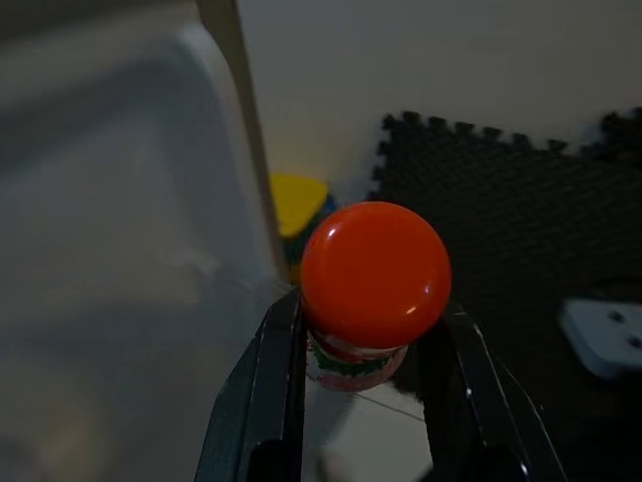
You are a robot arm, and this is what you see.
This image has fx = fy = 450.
From the camera's point of view, is the cap seen at x=377, y=273 more than 3 cm away?
Answer:
yes
Need depth of the spot at pixel x=422, y=249 from the camera. [cm]
Answer:
8.4
Which is nearest the camera out of the spot at pixel x=469, y=160 and the spot at pixel x=490, y=418?
Answer:
spot at pixel x=490, y=418
